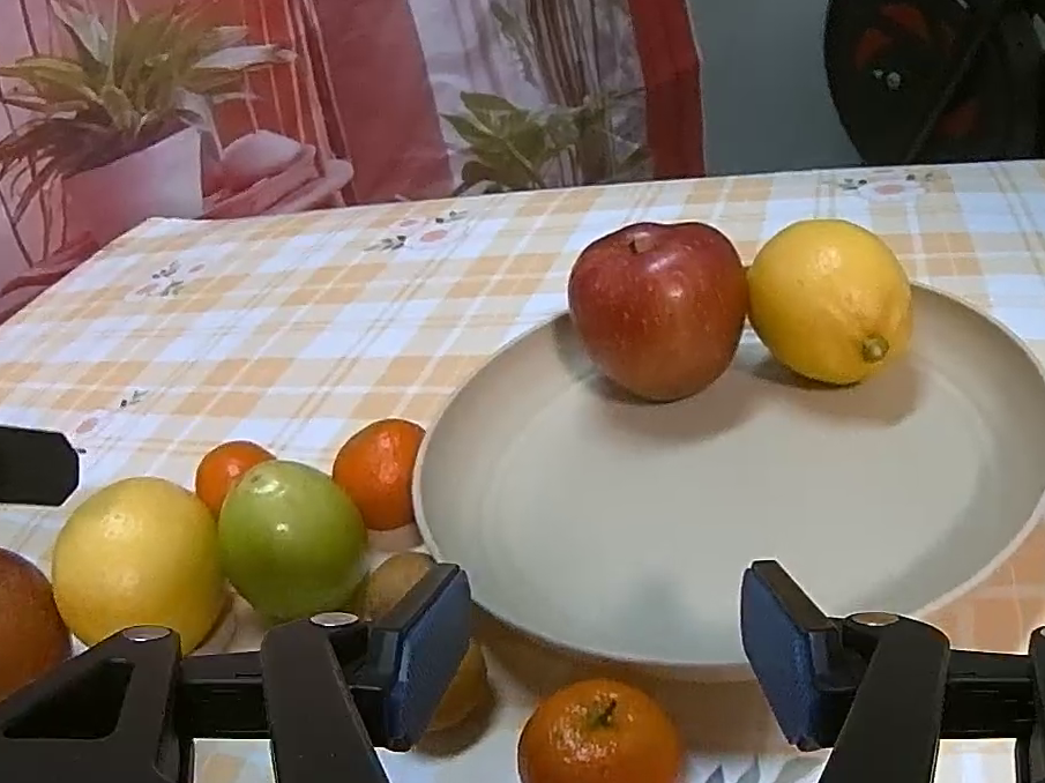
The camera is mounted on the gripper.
Listing the red apple at column 655, row 292 and the lemon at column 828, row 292 by position from left to right, someone accidentally reversed the order. Which ended up first, the red apple at column 655, row 292 or the lemon? -> The lemon
Sorting by position in the frame with the highest in the image listed first, which of the lemon or the green apple at column 289, row 531 comes first? -> The lemon
If the lemon slid into the green apple at column 289, row 531, which way would the green apple at column 289, row 531 get knocked from the camera's view, left or right? -> Left
From the camera's viewpoint, on which side of the red apple at column 655, row 292 is the green apple at column 289, row 531 not located: right or left? -> Right
